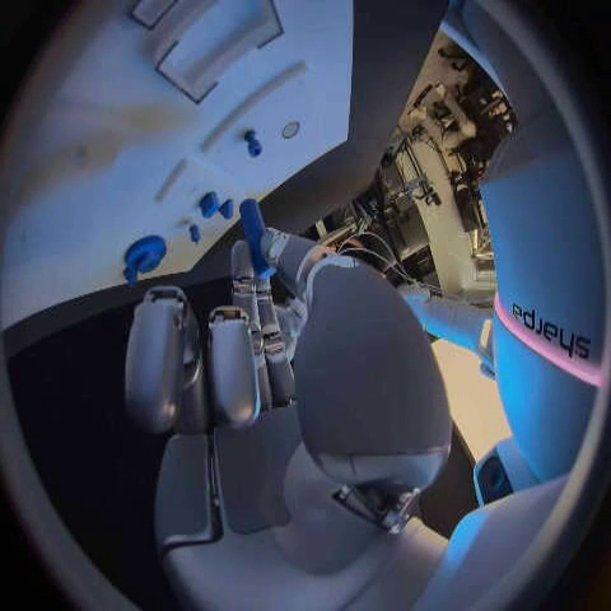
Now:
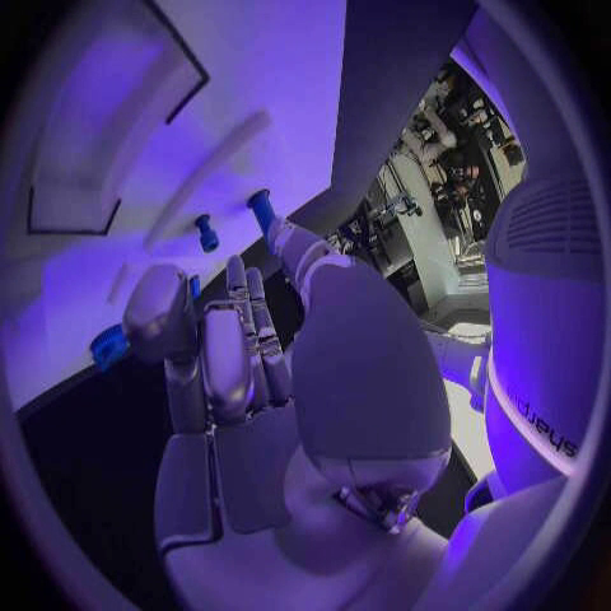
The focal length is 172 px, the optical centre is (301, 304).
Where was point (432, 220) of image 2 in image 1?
[450, 211]
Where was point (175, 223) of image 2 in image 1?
[231, 130]
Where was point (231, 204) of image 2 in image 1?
[272, 128]
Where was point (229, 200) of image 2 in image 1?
[271, 124]
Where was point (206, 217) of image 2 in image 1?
[253, 133]
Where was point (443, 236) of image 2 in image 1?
[461, 227]
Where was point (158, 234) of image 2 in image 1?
[217, 137]
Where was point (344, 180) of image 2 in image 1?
[360, 137]
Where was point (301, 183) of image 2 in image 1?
[324, 129]
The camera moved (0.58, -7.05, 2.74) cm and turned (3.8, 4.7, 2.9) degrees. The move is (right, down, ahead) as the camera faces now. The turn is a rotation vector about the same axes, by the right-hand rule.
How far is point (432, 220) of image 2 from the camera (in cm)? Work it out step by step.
In image 1: (450, 211)
Lens distortion: too large to triangulate
Depth: about 222.7 cm
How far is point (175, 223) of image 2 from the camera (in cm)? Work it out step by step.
In image 1: (231, 130)
Lens distortion: too large to triangulate
Depth: about 9.1 cm
